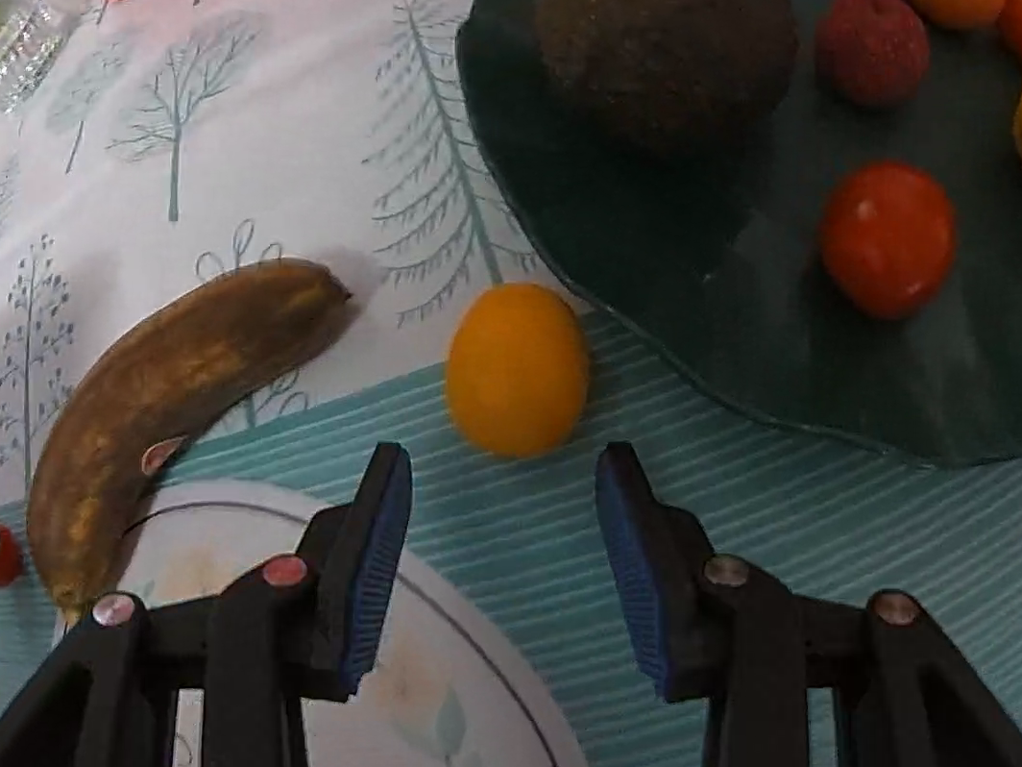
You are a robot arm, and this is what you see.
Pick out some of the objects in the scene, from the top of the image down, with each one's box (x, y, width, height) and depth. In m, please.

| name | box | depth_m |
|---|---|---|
| red tomato | [820, 161, 136, 159] | 0.098 |
| brown banana | [26, 260, 325, 361] | 0.133 |
| orange fruit | [445, 284, 144, 174] | 0.112 |

